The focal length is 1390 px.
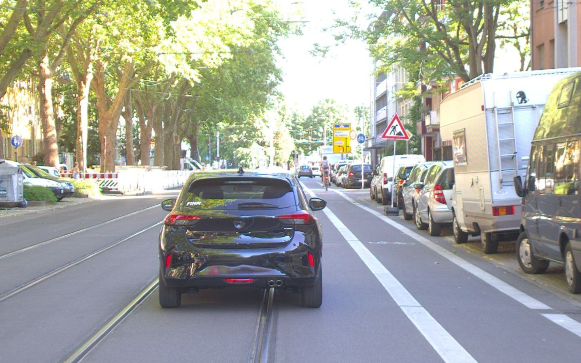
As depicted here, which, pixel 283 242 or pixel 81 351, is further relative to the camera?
pixel 283 242

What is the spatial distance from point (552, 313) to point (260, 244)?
134 inches

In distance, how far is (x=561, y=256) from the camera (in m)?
18.3

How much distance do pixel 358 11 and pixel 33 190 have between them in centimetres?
2090

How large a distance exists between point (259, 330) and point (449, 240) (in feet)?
50.9

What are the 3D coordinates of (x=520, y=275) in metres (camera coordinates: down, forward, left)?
(1.32, 19.48, -3.23)

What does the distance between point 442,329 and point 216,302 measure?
2.26 m

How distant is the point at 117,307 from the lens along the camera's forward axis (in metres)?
14.6

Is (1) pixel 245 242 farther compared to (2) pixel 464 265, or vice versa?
(2) pixel 464 265

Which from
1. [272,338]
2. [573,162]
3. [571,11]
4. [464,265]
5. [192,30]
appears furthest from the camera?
[192,30]

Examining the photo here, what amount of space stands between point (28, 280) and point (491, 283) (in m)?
6.05

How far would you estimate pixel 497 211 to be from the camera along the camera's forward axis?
74.1 feet

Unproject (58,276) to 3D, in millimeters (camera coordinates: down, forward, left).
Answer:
(1287, 18953, 3167)

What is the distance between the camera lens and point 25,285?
1758 centimetres

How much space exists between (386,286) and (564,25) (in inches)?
1518

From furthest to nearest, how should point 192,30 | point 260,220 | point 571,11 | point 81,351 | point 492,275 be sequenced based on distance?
1. point 192,30
2. point 571,11
3. point 492,275
4. point 260,220
5. point 81,351

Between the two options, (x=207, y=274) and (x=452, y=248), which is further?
(x=452, y=248)

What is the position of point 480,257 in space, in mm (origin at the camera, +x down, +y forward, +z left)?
(1248, 22940, -3144)

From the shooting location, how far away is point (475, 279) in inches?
734

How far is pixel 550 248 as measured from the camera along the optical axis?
1902 centimetres

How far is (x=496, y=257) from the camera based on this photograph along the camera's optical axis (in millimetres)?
23051

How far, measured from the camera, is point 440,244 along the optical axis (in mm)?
26149

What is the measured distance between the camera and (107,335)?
1231cm
